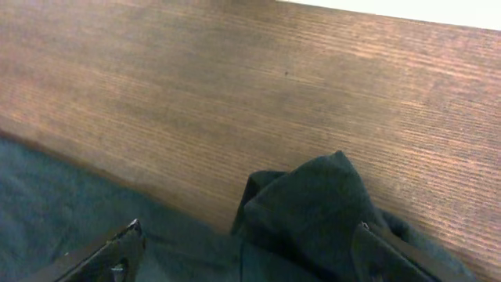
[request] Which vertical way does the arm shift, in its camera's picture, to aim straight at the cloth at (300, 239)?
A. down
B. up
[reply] A.
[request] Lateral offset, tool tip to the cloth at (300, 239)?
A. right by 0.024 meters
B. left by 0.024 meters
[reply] A.
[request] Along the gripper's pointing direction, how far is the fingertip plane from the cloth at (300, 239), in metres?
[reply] 0.015 meters
